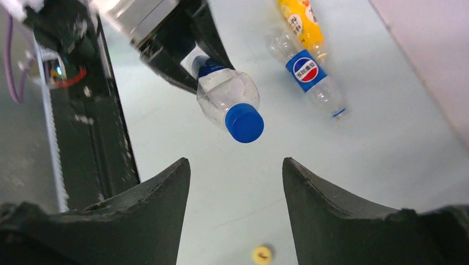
<question>From this photo, how wide is the blue cap @ <243, 118>? No need to be exact.</question>
<answer>3 centimeters.</answer>
<question>Tell me: the small yellow cap @ <262, 253> or the yellow-orange plastic bottle, which is nearer the camera?</question>
<answer>The small yellow cap.</answer>
